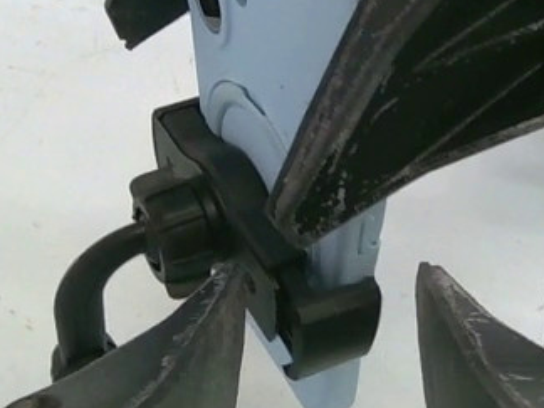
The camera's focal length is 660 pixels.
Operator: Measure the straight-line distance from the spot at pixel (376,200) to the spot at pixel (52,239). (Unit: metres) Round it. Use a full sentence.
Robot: In the real scene, the spot at pixel (376,200) and the spot at pixel (52,239) are separated by 0.35 metres, point to point.
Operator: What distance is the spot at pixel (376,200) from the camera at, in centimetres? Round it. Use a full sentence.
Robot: The camera sees the spot at pixel (376,200) at a depth of 12 centimetres.
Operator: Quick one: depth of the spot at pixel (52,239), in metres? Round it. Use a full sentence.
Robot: Seen from the camera, the spot at pixel (52,239) lies at a depth of 0.43 metres.
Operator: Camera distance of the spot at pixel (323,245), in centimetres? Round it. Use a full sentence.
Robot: From the viewpoint of this photo, the spot at pixel (323,245) is 15 centimetres away.
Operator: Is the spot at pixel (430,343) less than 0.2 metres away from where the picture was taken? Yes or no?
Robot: yes
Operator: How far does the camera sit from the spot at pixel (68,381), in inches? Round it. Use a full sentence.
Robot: The range from the camera to the spot at pixel (68,381) is 4 inches.
